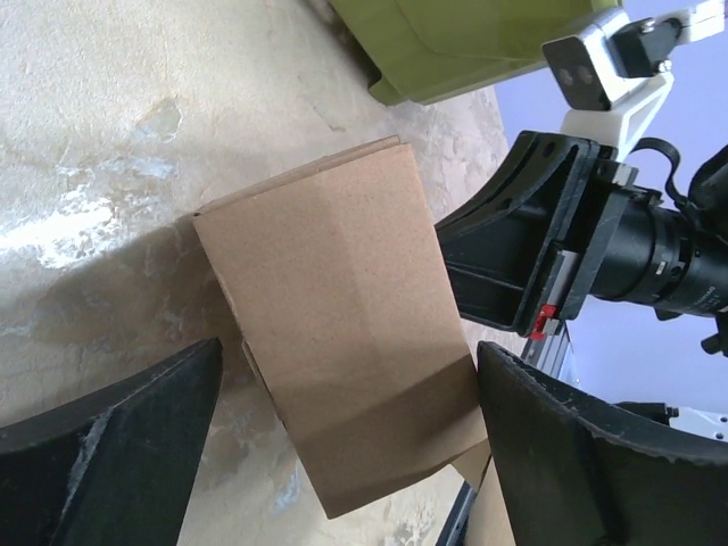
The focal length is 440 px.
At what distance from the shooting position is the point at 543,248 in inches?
8.44

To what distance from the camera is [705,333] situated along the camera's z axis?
25.87 inches

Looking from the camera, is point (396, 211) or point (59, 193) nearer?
point (396, 211)

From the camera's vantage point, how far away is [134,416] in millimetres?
92

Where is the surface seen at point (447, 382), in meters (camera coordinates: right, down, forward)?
(0.024, 0.033, 0.138)

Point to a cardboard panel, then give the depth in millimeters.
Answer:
(341,330), 128 millimeters

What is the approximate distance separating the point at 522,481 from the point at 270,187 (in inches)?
3.91

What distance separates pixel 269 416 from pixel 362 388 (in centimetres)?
10.8

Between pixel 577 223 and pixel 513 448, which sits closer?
pixel 513 448

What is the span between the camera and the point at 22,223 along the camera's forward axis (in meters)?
0.147

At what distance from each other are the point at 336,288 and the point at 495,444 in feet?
0.208

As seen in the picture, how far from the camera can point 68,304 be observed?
15.5cm

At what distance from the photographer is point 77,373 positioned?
6.08 inches

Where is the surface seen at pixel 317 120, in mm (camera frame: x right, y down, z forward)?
(-34, -101, 285)

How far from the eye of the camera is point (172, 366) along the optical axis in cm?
11.5

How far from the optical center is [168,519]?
0.109 meters

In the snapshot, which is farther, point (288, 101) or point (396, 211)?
point (288, 101)

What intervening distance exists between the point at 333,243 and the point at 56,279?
0.105 meters
